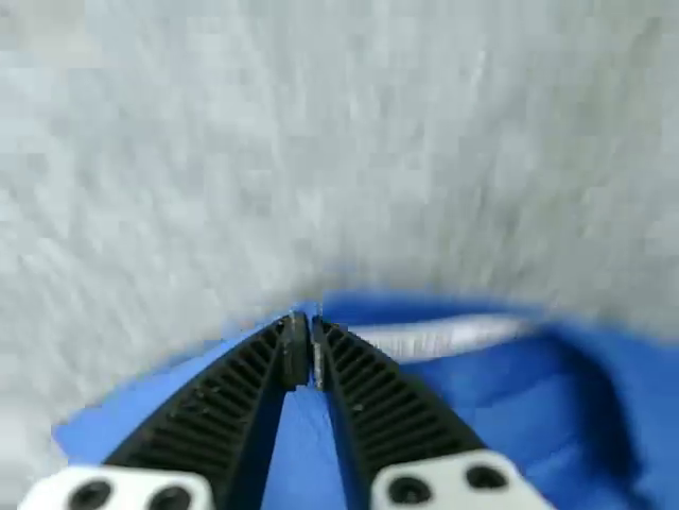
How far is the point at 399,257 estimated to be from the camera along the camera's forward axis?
0.512ft

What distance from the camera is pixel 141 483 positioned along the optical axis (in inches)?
2.84

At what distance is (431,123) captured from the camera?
0.146 metres

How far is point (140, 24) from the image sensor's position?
132 mm

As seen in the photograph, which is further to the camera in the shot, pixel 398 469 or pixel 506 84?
pixel 506 84

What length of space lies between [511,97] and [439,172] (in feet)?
0.098

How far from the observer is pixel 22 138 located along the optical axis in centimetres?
13.5

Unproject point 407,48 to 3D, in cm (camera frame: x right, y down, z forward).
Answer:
(2.3, -5.7, 13.9)

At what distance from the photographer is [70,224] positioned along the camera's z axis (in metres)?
0.144

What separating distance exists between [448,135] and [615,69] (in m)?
0.050

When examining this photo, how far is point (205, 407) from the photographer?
0.092 meters

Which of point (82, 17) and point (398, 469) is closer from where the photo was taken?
point (398, 469)

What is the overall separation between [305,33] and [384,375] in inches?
3.72

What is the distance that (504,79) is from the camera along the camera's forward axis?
0.467 ft

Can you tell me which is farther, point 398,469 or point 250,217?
point 250,217

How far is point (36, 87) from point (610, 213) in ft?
0.580

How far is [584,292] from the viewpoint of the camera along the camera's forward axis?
0.543ft

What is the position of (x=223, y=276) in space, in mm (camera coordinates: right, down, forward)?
(-33, 9, 153)

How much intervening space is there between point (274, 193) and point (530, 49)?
0.085 m

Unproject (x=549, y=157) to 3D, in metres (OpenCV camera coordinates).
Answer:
(0.069, -0.028, 0.151)

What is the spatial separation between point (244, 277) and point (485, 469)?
3.79 inches
